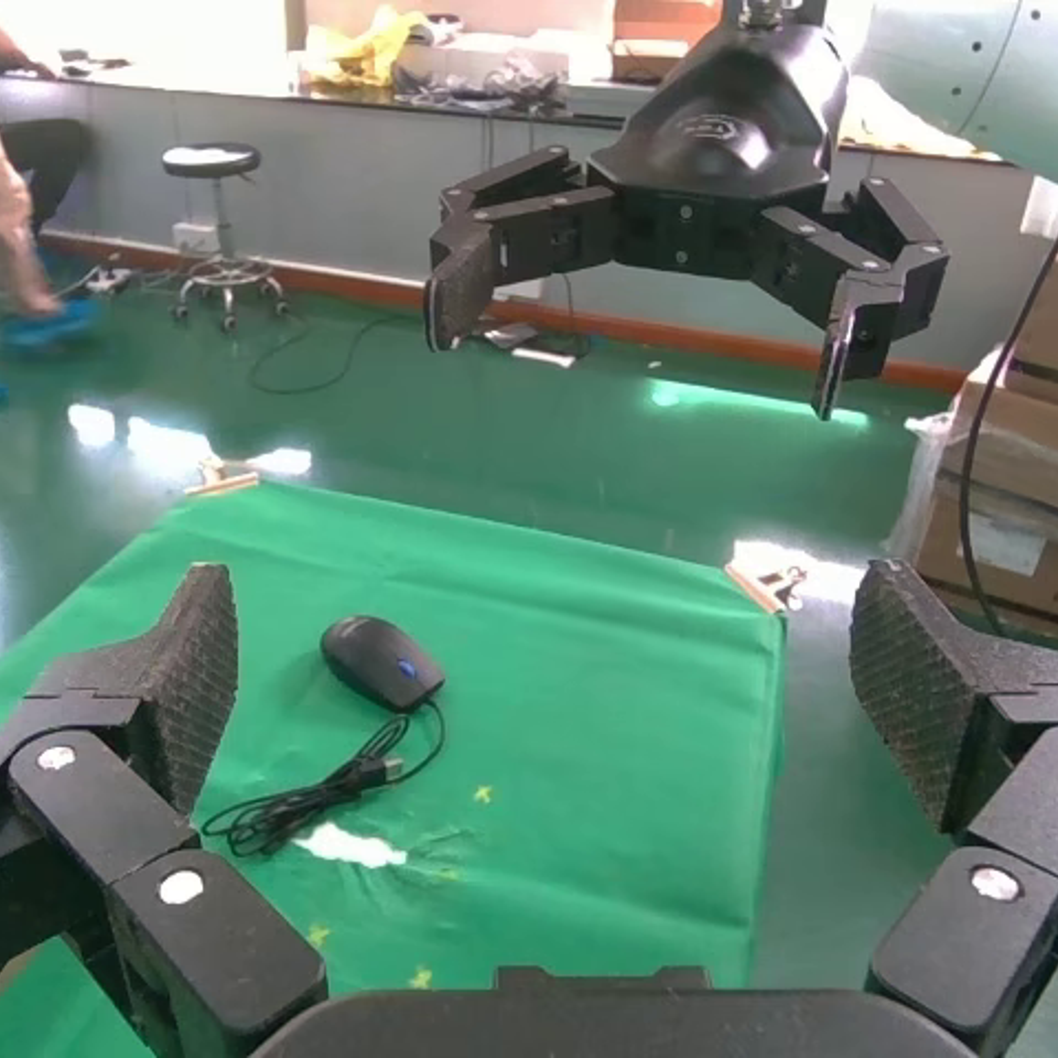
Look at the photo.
how wide is the mouse at (378,660), more than 2.7 centimetres? True or false?
True
How much does the mouse at (378,660) measure along its longest side?
It's about 9.0 centimetres long.
Please determine how far apart the mouse at (378,660) and the green cover at (578,825) are.
Roughly 19.1 centimetres in a straight line.
